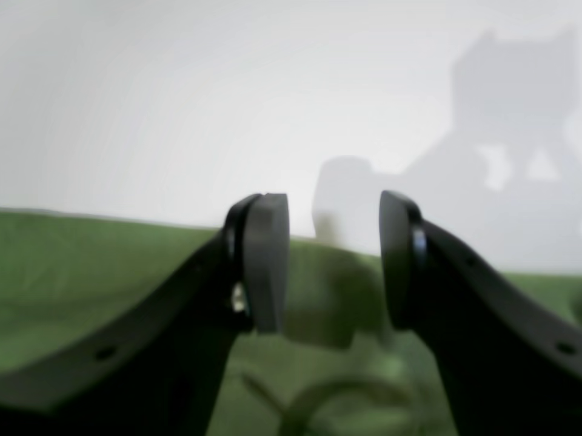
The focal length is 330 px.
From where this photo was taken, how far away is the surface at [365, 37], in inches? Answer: about 5.6 in
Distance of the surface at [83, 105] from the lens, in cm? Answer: about 20.8 cm
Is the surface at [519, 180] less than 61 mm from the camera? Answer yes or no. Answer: no
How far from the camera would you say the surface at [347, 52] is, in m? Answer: about 0.146 m
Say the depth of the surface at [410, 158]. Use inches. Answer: about 5.5 in
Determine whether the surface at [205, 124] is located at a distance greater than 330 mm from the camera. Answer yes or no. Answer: no
